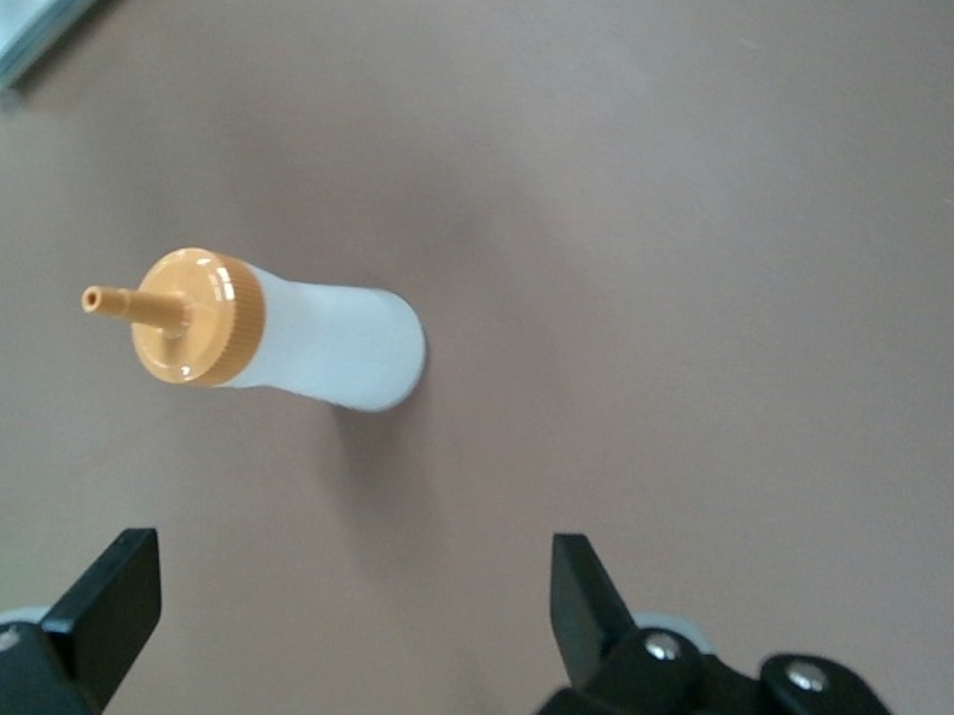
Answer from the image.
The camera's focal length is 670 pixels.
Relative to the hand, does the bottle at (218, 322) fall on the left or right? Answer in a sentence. Aligning the TCP with the bottle at (218, 322) requires a shift to the left.
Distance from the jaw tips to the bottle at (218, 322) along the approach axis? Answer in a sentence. For the fingertips to be even with the bottle at (218, 322), the arm must advance 81 millimetres.
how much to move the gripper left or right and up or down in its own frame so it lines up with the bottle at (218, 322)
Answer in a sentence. The sideways and vertical offset from the gripper's axis to the bottle at (218, 322) is 55 millimetres left and 44 millimetres up.
